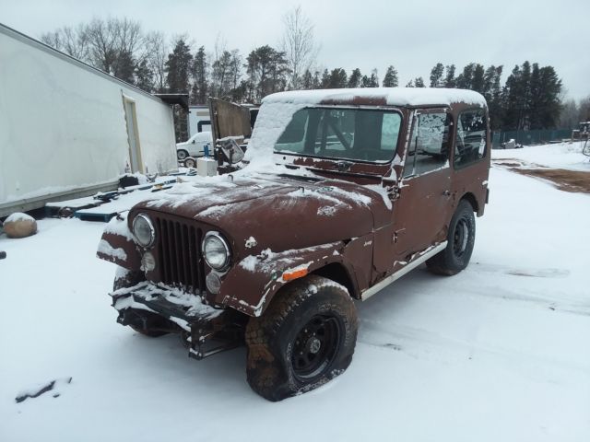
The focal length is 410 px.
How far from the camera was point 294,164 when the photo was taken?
393 cm

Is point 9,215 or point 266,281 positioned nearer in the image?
point 266,281

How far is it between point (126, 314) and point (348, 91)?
276 cm

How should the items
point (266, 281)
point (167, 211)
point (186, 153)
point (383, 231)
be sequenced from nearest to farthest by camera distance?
point (266, 281)
point (167, 211)
point (383, 231)
point (186, 153)

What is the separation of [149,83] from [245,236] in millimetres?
44251

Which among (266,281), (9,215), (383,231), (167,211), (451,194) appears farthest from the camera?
(9,215)

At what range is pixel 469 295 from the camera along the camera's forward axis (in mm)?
4465

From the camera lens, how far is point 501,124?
172 feet

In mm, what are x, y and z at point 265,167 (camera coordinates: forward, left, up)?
(4023, 291, 523)

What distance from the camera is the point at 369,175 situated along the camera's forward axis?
350 centimetres

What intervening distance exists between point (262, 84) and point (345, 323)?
38361mm

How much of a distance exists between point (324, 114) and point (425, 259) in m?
1.76

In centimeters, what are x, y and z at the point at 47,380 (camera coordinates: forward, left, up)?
(293, 175, -113)

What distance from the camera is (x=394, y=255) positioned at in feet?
11.7

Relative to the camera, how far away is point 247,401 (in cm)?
275

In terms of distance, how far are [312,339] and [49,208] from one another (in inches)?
268

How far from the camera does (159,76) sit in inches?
1720

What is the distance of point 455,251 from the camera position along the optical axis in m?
5.07

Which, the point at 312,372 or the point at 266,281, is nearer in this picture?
the point at 266,281

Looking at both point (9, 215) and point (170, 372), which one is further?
point (9, 215)

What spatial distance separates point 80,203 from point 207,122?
17.7 meters

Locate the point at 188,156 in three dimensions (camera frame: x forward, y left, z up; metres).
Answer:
(23.66, 6.07, 3.71)

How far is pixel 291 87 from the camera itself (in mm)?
21391
